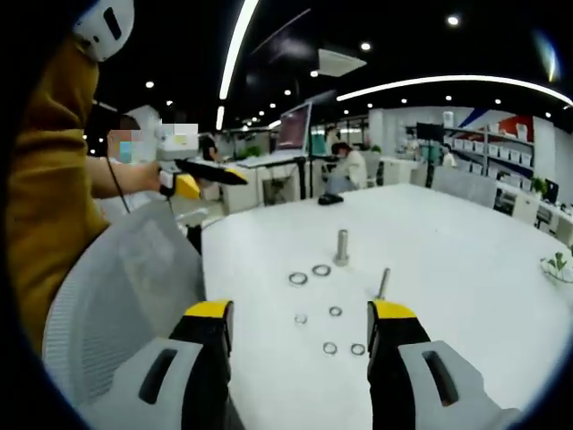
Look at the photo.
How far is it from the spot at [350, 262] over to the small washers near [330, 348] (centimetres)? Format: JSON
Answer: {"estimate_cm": 20}
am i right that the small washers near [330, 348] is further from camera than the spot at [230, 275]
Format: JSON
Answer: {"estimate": false}
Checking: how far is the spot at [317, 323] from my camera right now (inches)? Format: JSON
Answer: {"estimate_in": 9}
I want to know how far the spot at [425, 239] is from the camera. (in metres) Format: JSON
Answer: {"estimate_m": 0.41}
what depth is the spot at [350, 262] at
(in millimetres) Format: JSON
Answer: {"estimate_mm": 356}
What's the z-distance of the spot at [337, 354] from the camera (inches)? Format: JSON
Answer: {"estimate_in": 7}
